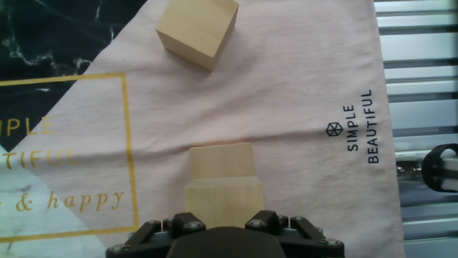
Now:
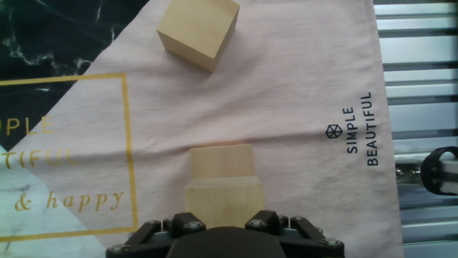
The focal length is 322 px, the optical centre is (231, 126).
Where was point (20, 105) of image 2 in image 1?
[20, 106]
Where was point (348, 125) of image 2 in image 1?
[349, 123]
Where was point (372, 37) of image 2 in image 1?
[372, 34]
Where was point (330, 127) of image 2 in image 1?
[331, 125]
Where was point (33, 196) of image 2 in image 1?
[35, 197]
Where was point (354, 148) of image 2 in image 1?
[355, 146]
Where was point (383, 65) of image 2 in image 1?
[383, 62]
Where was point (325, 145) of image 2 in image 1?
[326, 143]
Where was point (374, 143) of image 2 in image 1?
[375, 141]
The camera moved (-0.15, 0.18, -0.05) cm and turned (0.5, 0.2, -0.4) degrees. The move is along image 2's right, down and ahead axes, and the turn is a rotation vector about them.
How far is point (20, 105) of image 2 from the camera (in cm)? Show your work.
In image 1: (20, 106)
Lens distortion: small
Without the rotation = (20, 106) rotated by (-0.5, -0.2, 0.4) degrees = (19, 107)
Parallax in y = 107 − 105 = 2 px, too small to triangulate
Estimated depth ≈ 34.9 cm
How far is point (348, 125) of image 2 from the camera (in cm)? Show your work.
In image 1: (349, 123)
Lens distortion: small
Without the rotation = (349, 123) rotated by (-0.5, -0.2, 0.4) degrees = (348, 127)
Parallax in y = 127 − 125 = 2 px, too small to triangulate
Estimated depth ≈ 36.5 cm
